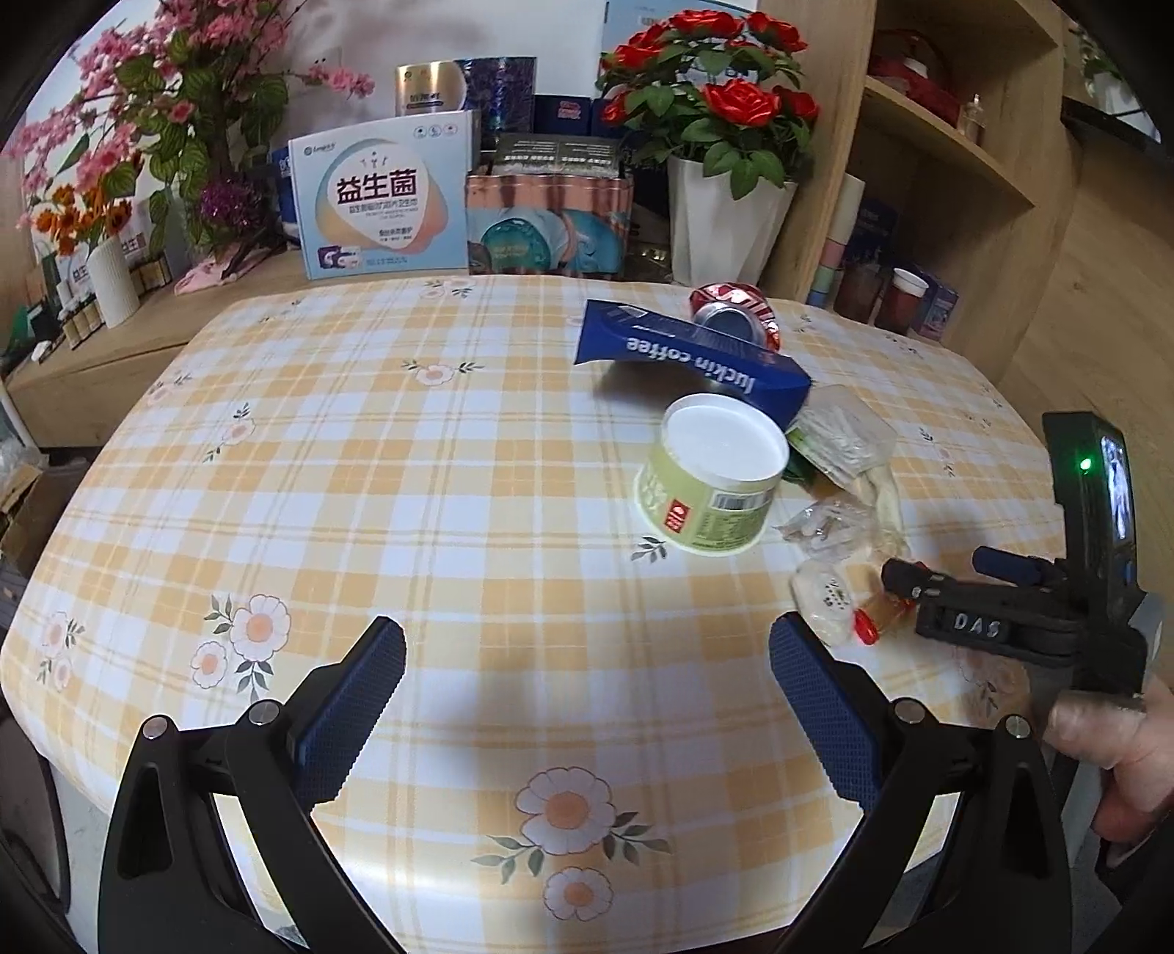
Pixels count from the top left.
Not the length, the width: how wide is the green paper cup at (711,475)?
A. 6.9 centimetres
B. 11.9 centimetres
A
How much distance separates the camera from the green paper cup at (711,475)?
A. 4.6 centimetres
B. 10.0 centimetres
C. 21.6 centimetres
C
